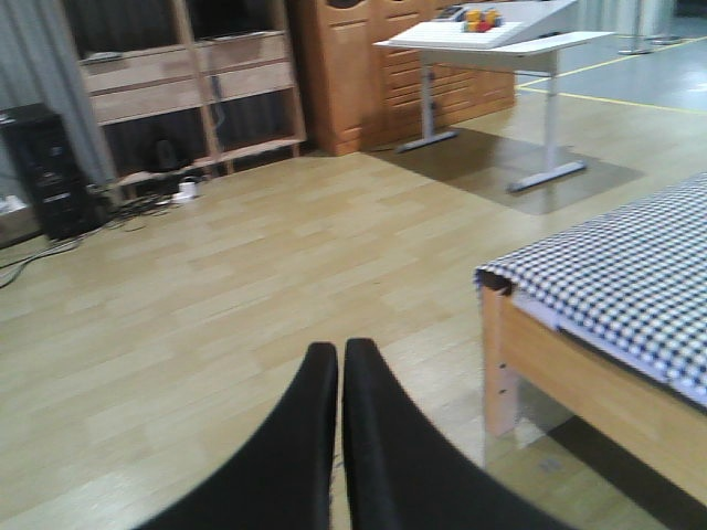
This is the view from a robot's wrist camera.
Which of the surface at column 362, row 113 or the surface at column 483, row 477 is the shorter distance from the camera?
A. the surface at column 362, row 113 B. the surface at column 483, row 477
B. the surface at column 483, row 477
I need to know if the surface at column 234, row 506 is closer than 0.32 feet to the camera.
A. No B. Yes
B. Yes
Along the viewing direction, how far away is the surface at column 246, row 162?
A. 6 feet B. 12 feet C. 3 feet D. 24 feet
B. 12 feet
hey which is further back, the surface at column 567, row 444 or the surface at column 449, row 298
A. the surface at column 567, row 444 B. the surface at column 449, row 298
B. the surface at column 449, row 298
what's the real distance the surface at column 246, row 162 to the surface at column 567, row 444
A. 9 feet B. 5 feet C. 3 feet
A. 9 feet
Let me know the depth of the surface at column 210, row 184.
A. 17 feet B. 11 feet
B. 11 feet
